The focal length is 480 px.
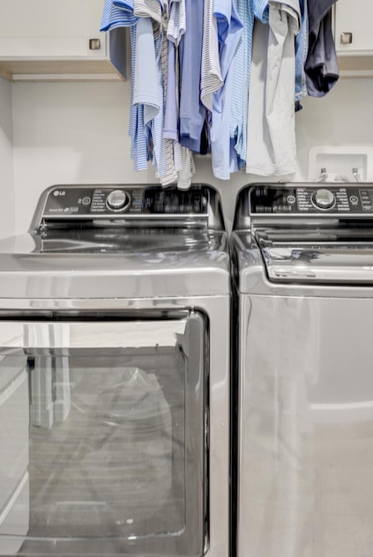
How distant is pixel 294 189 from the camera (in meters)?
1.56

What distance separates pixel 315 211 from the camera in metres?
1.52

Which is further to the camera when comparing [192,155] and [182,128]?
[192,155]

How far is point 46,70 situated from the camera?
5.40 feet

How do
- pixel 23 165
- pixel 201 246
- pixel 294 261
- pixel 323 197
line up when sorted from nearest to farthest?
pixel 294 261 → pixel 201 246 → pixel 323 197 → pixel 23 165

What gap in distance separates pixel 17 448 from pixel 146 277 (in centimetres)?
47

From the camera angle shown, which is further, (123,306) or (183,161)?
(183,161)

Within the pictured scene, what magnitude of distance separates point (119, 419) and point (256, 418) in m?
0.29

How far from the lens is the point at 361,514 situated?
1.02 m

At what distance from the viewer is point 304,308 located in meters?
0.97

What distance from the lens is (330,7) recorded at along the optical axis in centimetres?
128

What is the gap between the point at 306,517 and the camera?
1.03m

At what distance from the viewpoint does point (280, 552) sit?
1.04m

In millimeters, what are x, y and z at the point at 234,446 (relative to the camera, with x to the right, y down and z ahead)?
(105, 355, 1055)

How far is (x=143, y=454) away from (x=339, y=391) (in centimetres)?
43

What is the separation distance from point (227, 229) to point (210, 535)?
101cm

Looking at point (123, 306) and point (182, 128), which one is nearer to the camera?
point (123, 306)

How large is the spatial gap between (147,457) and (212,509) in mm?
174

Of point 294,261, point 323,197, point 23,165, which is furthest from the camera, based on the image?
point 23,165

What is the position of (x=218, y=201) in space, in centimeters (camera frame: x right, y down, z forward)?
(11, -26, 160)

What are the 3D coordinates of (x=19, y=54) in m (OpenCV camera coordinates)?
(-0.50, -0.68, 1.42)

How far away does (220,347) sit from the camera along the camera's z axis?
3.30 feet

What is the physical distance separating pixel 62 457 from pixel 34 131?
1208 millimetres
